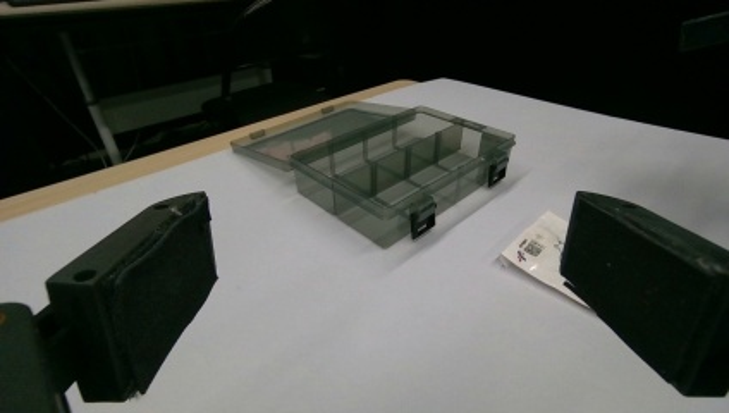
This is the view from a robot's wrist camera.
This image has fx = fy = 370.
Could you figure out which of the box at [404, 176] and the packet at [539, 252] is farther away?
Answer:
box
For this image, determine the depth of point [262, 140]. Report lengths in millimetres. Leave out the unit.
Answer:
467
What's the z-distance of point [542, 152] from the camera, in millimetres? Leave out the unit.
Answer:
448
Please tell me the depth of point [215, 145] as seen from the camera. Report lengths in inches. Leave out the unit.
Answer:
20.3
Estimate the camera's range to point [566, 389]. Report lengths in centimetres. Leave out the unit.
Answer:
20.2
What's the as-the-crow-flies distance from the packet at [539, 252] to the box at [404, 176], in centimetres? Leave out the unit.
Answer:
15.3
